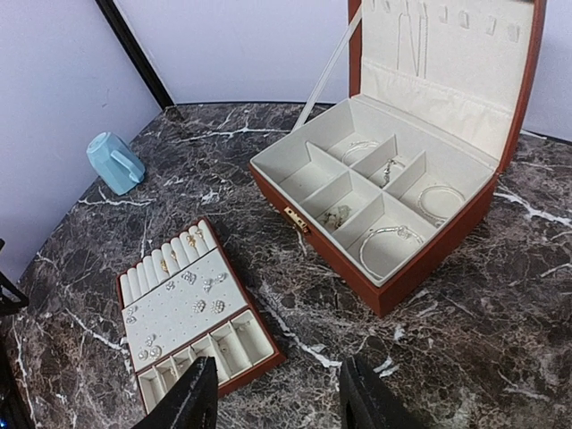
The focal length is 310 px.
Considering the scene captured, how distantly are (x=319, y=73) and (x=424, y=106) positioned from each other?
0.797 feet

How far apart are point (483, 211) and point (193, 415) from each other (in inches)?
12.30

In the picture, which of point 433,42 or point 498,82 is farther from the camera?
point 433,42

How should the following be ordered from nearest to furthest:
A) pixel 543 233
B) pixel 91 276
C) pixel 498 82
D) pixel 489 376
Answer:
1. pixel 489 376
2. pixel 498 82
3. pixel 543 233
4. pixel 91 276

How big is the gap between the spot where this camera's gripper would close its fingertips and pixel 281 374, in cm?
19.0

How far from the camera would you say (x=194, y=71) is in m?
0.66

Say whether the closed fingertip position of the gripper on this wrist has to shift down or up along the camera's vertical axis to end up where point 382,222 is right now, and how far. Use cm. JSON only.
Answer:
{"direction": "up", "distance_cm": 4.5}

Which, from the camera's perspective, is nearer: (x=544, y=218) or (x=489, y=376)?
(x=489, y=376)

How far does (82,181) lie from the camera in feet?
2.18

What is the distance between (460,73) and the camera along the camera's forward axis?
249 mm

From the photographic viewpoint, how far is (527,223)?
0.26 meters

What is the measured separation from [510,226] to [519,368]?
0.495ft

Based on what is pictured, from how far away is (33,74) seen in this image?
49.1cm

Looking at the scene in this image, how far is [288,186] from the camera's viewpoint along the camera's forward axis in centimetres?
40.3

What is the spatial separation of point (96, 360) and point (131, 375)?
0.07m

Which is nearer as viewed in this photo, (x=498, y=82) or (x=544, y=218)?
(x=498, y=82)

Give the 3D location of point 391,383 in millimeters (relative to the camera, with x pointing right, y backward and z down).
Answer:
(97, -221, 143)

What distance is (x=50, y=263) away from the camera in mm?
505

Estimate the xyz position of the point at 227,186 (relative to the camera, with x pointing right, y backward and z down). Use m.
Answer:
(-0.075, -0.453, -0.043)

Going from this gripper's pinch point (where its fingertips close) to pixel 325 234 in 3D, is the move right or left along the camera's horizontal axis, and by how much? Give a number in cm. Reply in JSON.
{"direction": "right", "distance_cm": 4.2}

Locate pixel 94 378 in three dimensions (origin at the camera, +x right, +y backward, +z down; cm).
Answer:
(-23.7, -30.9, 21.1)

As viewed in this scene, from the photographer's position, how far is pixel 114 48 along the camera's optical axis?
0.64 m

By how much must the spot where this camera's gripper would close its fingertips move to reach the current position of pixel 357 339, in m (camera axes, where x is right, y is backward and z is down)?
(0.073, -0.164, 0.061)

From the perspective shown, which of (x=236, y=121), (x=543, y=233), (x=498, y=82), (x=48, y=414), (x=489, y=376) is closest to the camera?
(x=489, y=376)

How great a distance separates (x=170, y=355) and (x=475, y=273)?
1.037ft

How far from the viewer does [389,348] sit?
0.24 meters

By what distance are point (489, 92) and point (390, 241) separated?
0.18m
